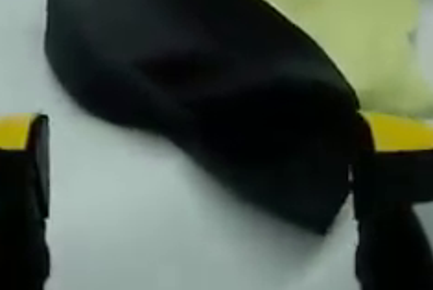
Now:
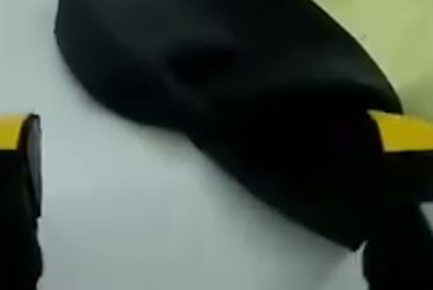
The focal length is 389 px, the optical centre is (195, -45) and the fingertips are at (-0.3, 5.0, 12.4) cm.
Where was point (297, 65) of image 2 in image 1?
[266, 70]
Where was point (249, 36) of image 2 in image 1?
[222, 45]
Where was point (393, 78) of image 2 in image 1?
[353, 80]
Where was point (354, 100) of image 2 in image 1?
[320, 101]
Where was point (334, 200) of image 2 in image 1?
[306, 194]
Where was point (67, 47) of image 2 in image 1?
[55, 59]
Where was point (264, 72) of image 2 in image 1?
[236, 78]
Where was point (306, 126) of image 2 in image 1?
[275, 125]
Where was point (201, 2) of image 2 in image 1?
[178, 16]
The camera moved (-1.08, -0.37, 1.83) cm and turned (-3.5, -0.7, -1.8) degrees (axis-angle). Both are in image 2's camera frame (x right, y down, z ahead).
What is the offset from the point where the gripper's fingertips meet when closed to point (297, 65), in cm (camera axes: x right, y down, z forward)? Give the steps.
In image 1: (266, 70)
Lens distortion: too large to triangulate
Estimated depth ≈ 16.1 cm
Right of the camera ≈ 4.5 cm
Down from the camera ≈ 4.8 cm
Offset = (right, down, depth) - fingertips = (4.5, 4.8, 16.1) - (-0.3, 5.0, 12.4) = (4.8, -0.2, 3.7) cm
Between the fingers? no
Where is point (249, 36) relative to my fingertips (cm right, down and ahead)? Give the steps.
In image 1: (222, 45)
Lens distortion: small
Without the rotation = (222, 45) rotated by (3.5, 0.7, 1.8) degrees = (224, 21)
Shift in x = 224 - 249 = -25 px
Pixels from centre = 224 - 195 = 29 px
Depth = (focal length · move right - pixels from centre · move ahead) / shift = (389 · (-1.08) - 29 · 1.83) / (-25) = (-420.12 - 53.07) / (-25) = -473.19 / (-25) = 18.9 cm
Right of the camera = (x - centre x) · depth / focal length = (249 - 195) · 18.9 / 389 = 2.6 cm
Down from the camera = (y - centre y) · depth / focal length = (36 - (-45)) · 18.9 / 389 = 3.9 cm
Offset = (right, down, depth) - fingertips = (2.6, 3.9, 18.9) - (-0.3, 5.0, 12.4) = (2.9, -1.1, 6.5) cm
Between the fingers? no
